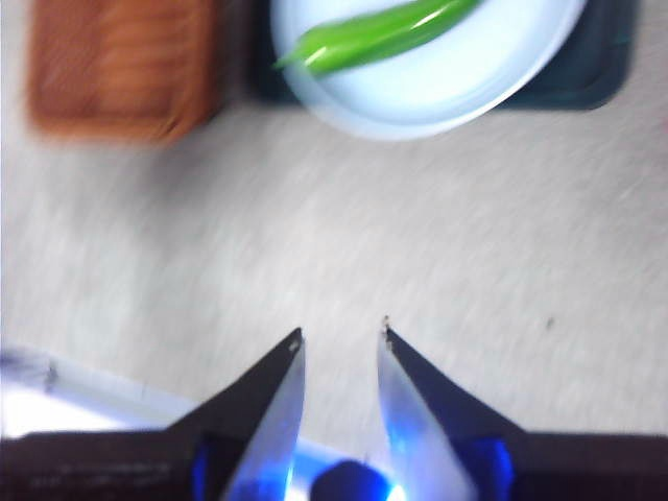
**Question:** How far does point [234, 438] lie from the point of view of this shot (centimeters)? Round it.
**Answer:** roughly 7 cm

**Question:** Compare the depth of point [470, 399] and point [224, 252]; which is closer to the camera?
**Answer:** point [470, 399]

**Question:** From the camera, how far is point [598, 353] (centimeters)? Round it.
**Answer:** roughly 28 cm

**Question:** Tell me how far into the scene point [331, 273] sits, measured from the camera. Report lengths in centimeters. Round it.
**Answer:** roughly 35 cm

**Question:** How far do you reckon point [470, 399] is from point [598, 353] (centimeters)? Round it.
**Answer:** roughly 23 cm

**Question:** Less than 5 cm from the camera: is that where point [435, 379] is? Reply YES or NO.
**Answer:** NO

